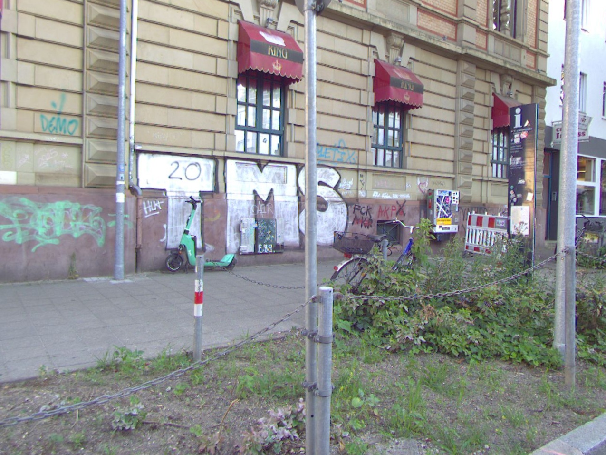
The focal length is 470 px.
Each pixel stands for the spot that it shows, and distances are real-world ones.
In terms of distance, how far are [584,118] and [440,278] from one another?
12.7 metres

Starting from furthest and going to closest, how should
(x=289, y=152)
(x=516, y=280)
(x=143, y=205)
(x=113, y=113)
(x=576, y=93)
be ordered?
(x=289, y=152), (x=143, y=205), (x=113, y=113), (x=516, y=280), (x=576, y=93)

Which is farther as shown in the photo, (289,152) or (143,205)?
(289,152)

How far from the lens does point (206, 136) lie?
8.15m

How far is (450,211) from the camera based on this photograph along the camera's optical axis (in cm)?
1226

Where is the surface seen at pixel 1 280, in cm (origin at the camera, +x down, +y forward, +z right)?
(67, 621, -402)

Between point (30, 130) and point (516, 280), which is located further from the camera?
point (30, 130)

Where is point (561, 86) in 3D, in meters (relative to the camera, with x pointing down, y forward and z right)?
(-1.20, 4.12, 2.28)

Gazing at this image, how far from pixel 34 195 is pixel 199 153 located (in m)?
2.68

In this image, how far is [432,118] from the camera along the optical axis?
11.9 m

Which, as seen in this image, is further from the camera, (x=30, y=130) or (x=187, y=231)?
(x=187, y=231)

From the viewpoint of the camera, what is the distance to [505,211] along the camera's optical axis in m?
7.11

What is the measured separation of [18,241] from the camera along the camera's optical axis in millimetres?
6383

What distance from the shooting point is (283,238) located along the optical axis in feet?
30.2

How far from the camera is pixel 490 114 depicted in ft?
43.7

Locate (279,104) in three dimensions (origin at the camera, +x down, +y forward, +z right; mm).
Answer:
(-2329, 9136, -474)

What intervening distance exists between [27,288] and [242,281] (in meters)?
2.77

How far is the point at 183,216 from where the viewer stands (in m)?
7.68

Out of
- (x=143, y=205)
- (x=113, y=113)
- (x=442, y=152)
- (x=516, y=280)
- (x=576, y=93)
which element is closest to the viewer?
(x=576, y=93)

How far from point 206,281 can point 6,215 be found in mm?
2812

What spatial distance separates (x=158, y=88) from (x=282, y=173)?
2.78m

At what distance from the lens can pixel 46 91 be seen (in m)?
6.62

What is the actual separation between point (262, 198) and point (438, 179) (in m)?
5.51
